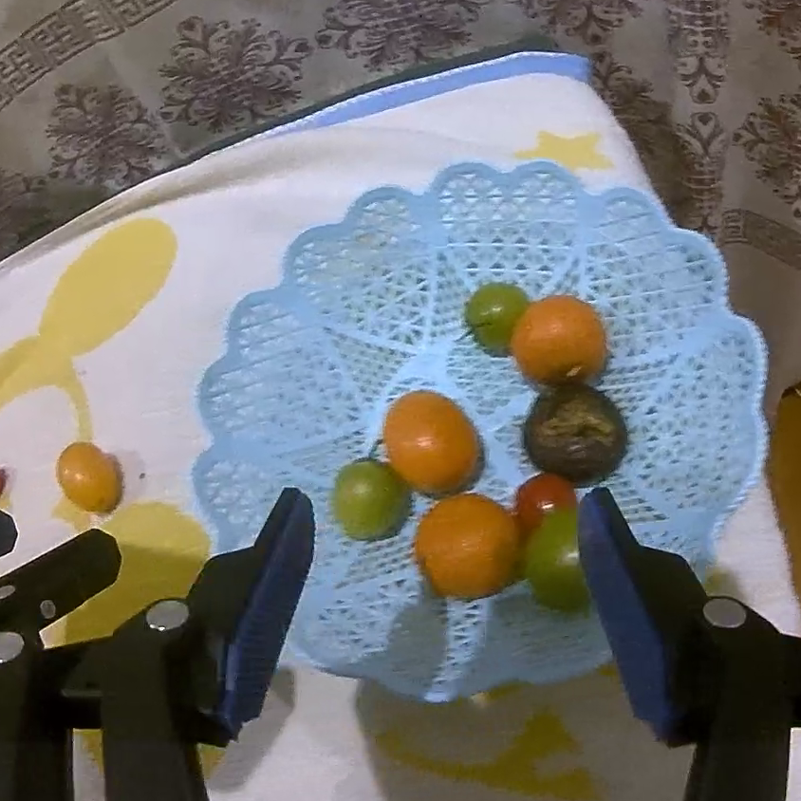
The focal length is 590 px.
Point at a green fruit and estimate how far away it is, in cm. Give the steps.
Position in the image: (370, 497)
Opposite edges: (331, 499), (409, 499)
Size in pixels = 409 - 331 = 78 px
Actual size ≈ 3.0 cm
Distance = focal length * actual size / size in pixels = 590 * 3.0 / 78 = 22.7 cm
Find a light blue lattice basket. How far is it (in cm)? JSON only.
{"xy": [360, 326], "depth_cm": 27.4}
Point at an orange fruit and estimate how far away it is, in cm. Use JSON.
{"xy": [465, 536], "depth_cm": 19.0}
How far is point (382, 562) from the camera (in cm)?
21.8
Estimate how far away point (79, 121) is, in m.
0.450
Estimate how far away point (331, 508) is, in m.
0.225
